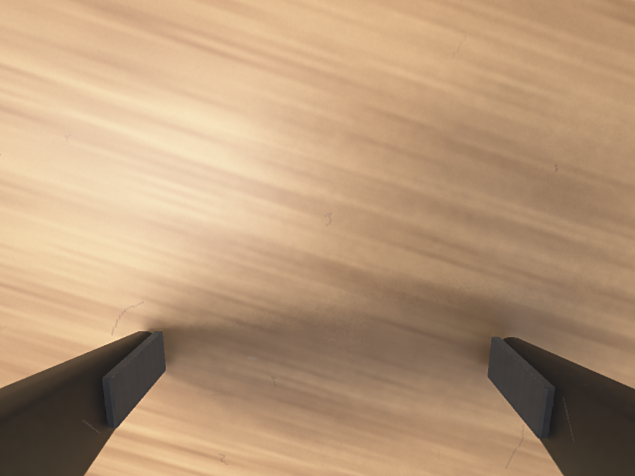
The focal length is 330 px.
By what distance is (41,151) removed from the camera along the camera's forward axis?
3.56 inches

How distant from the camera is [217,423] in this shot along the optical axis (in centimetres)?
10.5

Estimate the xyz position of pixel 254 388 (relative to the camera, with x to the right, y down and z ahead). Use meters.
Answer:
(-0.020, 0.047, 0.102)

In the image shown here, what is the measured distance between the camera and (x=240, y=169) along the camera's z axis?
90mm

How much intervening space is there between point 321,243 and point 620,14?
3.69 inches

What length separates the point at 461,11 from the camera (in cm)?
8.1

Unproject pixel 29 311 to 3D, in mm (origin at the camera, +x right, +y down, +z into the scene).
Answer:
(-88, 23, 100)

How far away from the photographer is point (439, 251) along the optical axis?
0.304ft

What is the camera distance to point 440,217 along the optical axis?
9.1 cm

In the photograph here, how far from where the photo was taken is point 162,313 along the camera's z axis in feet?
0.32

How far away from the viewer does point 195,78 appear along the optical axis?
86 millimetres

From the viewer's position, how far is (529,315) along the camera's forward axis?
96 millimetres

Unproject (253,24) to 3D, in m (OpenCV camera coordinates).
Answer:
(-0.016, -0.054, 0.083)
